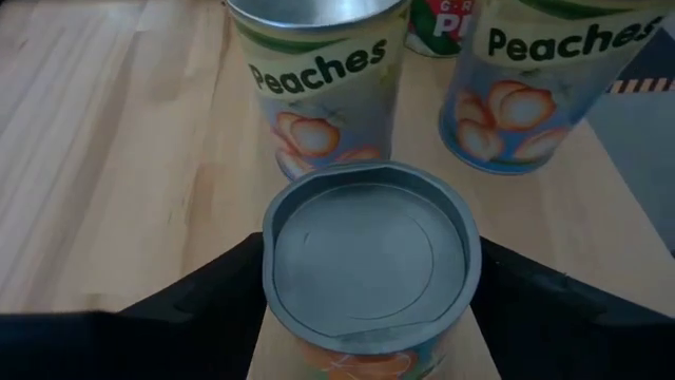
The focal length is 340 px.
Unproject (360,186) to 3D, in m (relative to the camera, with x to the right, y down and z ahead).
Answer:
(0.006, -0.002, 0.109)

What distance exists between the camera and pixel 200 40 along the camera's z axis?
0.508 meters

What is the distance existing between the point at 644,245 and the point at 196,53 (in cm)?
53.7

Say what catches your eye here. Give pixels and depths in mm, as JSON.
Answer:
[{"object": "grey-topped peach can", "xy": [369, 265], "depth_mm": 96}]

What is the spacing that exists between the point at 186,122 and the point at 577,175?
1.336ft

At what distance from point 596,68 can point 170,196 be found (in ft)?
1.222

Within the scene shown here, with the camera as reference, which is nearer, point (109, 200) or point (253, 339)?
point (253, 339)

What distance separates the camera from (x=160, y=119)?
0.426 metres

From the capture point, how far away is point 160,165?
390mm

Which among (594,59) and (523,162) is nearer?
(594,59)

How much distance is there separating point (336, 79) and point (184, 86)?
0.413m

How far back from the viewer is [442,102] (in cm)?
22.6

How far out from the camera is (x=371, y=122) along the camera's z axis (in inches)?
5.69

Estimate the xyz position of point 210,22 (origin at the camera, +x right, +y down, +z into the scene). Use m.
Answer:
(-0.203, -0.268, 0.532)

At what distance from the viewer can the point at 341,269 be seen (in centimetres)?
9.6

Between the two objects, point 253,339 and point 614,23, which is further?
point 614,23

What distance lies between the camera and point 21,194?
0.372 meters

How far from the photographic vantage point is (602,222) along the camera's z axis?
17.1 cm
